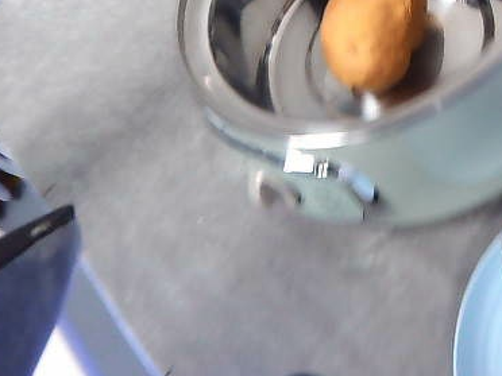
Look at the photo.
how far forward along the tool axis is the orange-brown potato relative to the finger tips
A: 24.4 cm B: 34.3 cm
A
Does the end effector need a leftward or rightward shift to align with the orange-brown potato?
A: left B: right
B
